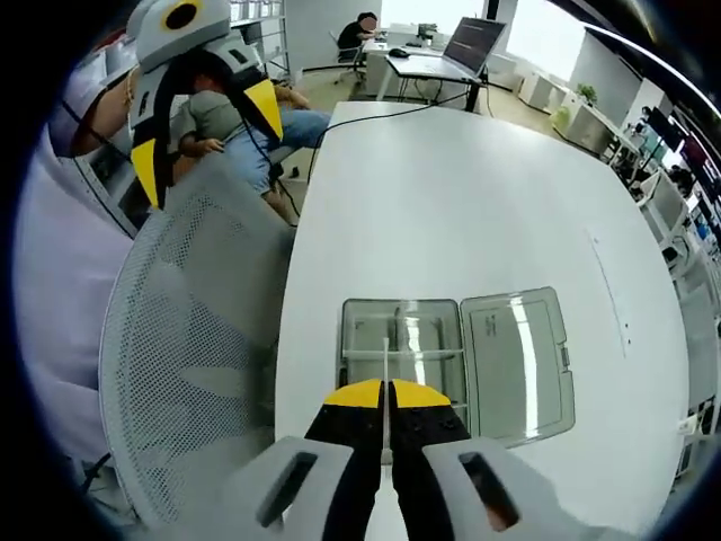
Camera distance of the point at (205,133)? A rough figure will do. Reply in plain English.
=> It's about 770 mm away.
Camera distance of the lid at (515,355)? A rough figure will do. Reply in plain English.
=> It's about 206 mm away.
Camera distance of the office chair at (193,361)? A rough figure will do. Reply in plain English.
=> It's about 180 mm away.
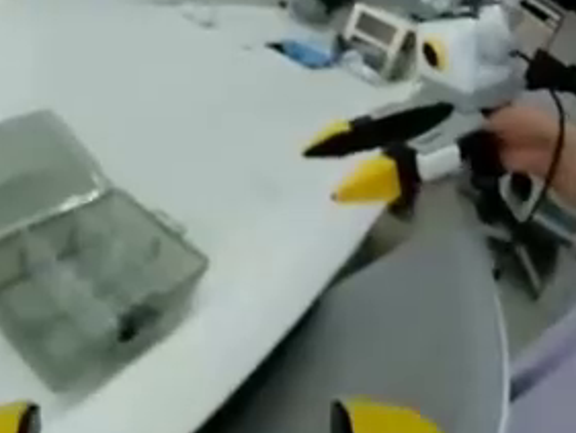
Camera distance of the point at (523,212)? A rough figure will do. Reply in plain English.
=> It's about 2087 mm away.
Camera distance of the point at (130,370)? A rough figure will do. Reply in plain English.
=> It's about 298 mm away.
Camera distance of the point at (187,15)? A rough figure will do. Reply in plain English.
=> It's about 1123 mm away.
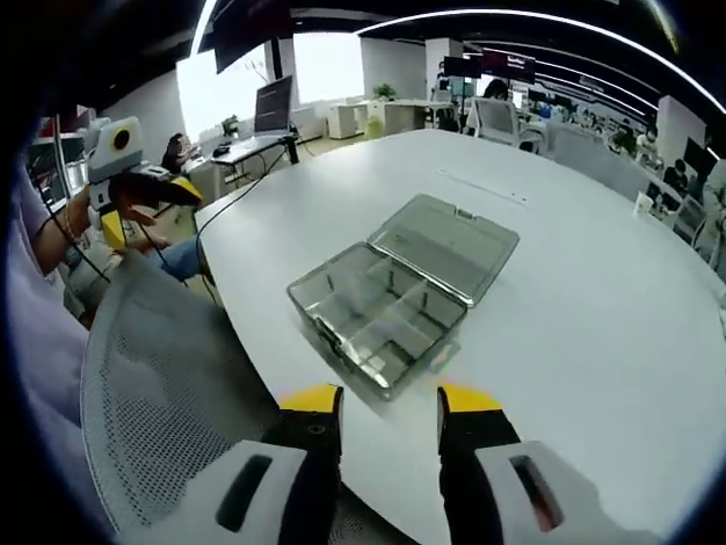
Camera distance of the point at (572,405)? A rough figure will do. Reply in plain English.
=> It's about 153 mm away.
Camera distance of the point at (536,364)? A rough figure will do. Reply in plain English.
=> It's about 201 mm away.
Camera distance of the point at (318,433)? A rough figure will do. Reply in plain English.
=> It's about 69 mm away.
